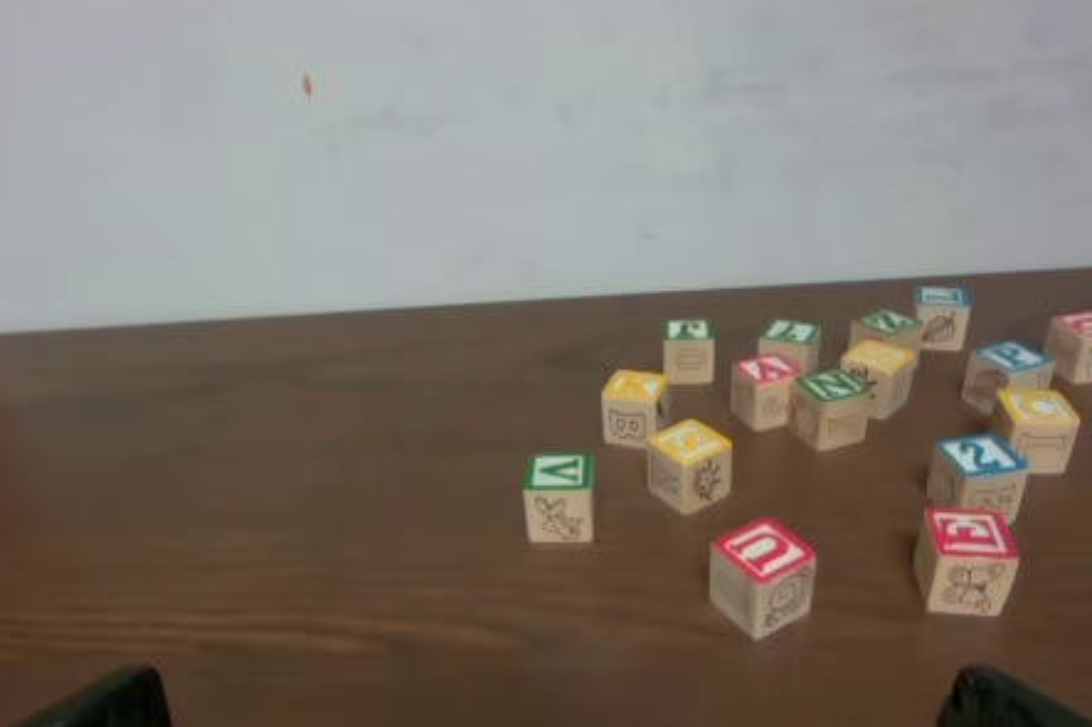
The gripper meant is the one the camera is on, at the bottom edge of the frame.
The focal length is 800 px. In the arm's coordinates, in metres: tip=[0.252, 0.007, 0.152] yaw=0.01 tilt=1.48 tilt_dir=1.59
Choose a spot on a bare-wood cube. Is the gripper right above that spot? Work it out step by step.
Bare-wood cube: pixel (765, 560)
Going straight down, the gripper lands: below the picture
Offset right in the picture ~ 0.075 m
Offset up in the picture ~ 0.173 m
Picture right, in the arm's axes = (cos(yaw), sin(yaw)) = (cos(0.01), sin(0.01)) = (1.000, 0.010)
Picture up, in the arm's axes = (-sin(yaw), cos(yaw)) = (-0.010, 1.000)
Move = offset right * picture right + offset up * picture up = 0.075 * (1.000, 0.010) + 0.173 * (-0.010, 1.000) = (0.073, 0.174) m
Target = tip + move = (0.252, 0.007) + (0.073, 0.174) = (0.325, 0.181) m
Distance to move = sqrt(0.073**2 + 0.174**2) = 0.189 m
Lined up (within 0.02 m)? 0.189 >= 0.02, so no
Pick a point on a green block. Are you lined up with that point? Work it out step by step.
Green block: pixel (555, 469)
Going straight down, the gripper lands: below the picture
Offset right in the picture ~ -0.006 m
Offset up in the picture ~ 0.243 m
Picture right, in the arm's axes = (cos(yaw), sin(yaw)) = (cos(0.01), sin(0.01)) = (1.000, 0.010)
Picture up, in the arm's axes = (-sin(yaw), cos(yaw)) = (-0.010, 1.000)
Move = offset right * picture right + offset up * picture up = -0.006 * (1.000, 0.010) + 0.243 * (-0.010, 1.000) = (-0.008, 0.243) m
Target = tip + move = (0.252, 0.007) + (-0.008, 0.243) = (0.244, 0.250) m
Distance to move = sqrt((-0.008)**2 + 0.243**2) = 0.243 m
Lined up (within 0.02 m)? 0.243 >= 0.02, so no
